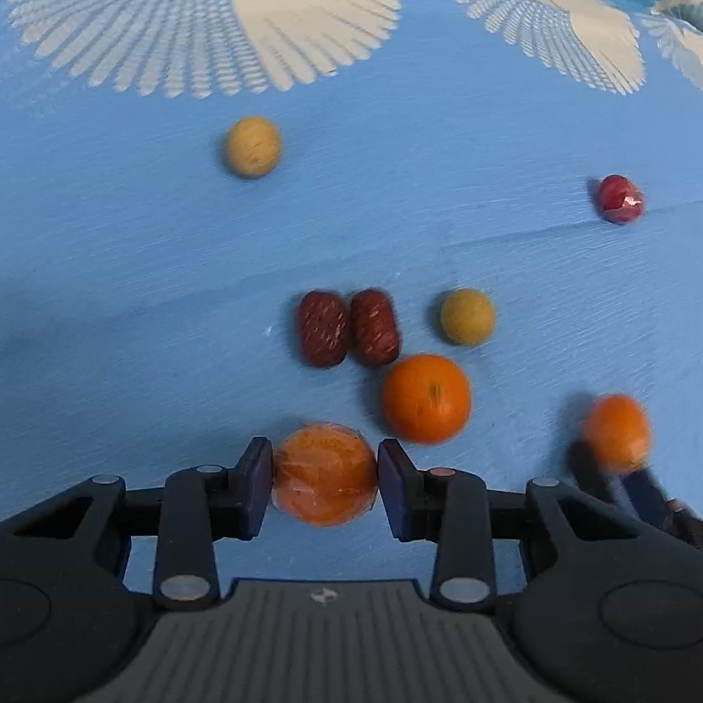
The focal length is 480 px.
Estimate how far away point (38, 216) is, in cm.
19.0
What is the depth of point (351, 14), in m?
0.27
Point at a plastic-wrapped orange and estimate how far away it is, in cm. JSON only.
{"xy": [326, 468], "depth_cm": 13.6}
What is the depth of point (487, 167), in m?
0.25
